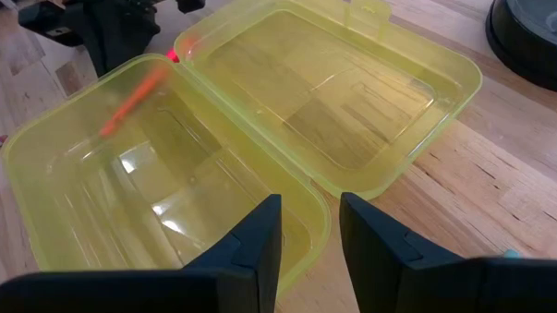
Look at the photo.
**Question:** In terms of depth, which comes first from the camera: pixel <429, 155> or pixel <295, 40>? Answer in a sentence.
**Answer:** The nearer one is pixel <429, 155>.

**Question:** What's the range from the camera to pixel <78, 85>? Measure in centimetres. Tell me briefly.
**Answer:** 31.4 centimeters from the camera.

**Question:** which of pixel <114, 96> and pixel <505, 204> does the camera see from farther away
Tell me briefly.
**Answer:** Pixel <114, 96>, I'd say.

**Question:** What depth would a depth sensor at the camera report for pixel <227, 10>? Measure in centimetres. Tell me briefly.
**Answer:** Close to 30.3 centimeters.

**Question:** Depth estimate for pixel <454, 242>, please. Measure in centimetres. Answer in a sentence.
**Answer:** It's 17.2 centimeters away.

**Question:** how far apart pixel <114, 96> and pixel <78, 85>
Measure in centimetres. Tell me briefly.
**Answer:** About 9.5 centimeters apart.

